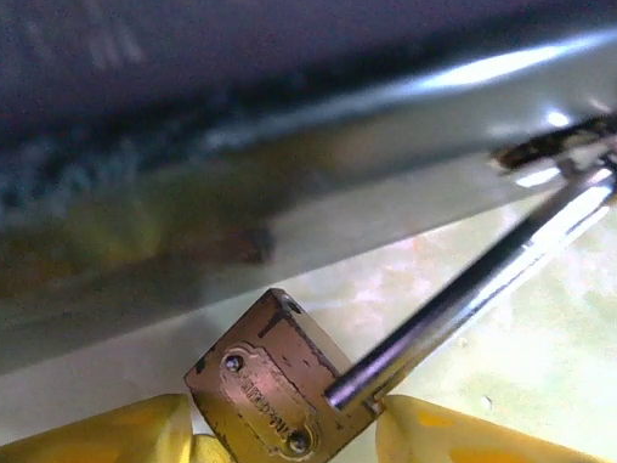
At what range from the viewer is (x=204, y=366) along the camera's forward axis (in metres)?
0.087

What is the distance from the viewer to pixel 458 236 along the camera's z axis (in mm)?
117

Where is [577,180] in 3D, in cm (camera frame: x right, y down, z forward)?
(3.6, -0.7, 6.7)

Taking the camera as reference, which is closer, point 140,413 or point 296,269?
point 140,413

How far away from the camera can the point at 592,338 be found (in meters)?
0.116

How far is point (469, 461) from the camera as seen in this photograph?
0.071 metres

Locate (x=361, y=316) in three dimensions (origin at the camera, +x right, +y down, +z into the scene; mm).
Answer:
(12, 19, 108)

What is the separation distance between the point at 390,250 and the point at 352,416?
0.143 ft

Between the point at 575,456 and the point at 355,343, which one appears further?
the point at 355,343

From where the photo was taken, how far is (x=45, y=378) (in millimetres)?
93

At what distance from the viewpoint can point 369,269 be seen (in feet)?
0.364

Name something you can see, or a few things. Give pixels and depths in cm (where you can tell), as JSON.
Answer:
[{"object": "padlock", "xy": [273, 396], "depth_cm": 8.3}, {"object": "brass clasp", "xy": [570, 151]}]

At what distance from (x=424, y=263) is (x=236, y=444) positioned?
0.192ft

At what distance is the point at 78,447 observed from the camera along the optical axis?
0.068 meters

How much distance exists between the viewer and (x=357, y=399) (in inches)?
3.08

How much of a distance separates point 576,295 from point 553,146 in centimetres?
6.4

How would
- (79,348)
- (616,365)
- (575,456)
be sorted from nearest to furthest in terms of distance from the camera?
(575,456)
(79,348)
(616,365)

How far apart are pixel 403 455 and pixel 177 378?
4.7 cm
